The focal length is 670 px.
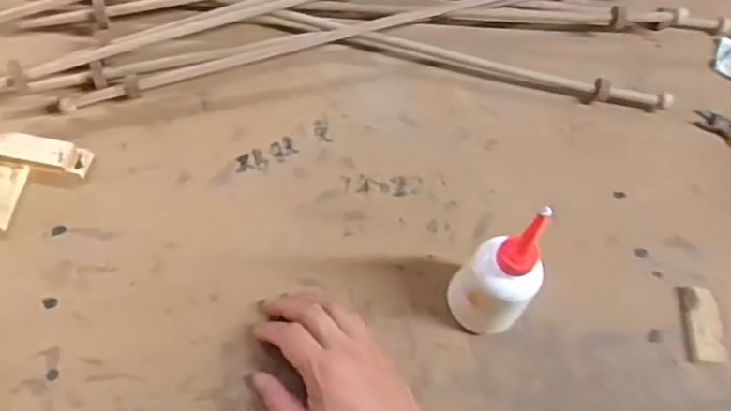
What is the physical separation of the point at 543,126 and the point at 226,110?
1.049ft

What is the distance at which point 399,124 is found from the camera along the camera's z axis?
679 millimetres

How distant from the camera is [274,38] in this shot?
68.8 cm

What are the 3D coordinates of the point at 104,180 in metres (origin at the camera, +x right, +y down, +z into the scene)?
(-0.243, -0.024, 0.616)

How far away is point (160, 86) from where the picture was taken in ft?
2.149

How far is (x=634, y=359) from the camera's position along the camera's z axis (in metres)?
0.598

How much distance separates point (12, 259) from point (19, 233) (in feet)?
0.082

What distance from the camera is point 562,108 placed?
0.696 meters

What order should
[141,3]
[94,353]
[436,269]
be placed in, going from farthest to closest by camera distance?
[141,3]
[436,269]
[94,353]

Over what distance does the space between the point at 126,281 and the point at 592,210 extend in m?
0.431

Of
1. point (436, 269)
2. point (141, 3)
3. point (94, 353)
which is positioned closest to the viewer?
point (94, 353)

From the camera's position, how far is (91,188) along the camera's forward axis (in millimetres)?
611

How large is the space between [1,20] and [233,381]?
0.407 metres

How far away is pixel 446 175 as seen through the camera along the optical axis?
0.657 meters

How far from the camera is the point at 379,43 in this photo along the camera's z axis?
0.699 m

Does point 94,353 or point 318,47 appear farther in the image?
point 318,47

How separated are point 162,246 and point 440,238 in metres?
0.253

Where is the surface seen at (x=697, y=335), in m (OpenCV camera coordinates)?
(0.285, 0.111, 0.600)

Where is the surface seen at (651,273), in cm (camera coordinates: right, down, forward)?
(25.9, 6.1, 62.9)

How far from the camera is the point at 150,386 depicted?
54.5cm

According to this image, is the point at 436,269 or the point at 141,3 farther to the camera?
the point at 141,3

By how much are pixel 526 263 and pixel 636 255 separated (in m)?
0.184

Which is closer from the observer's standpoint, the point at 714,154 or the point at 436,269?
the point at 436,269
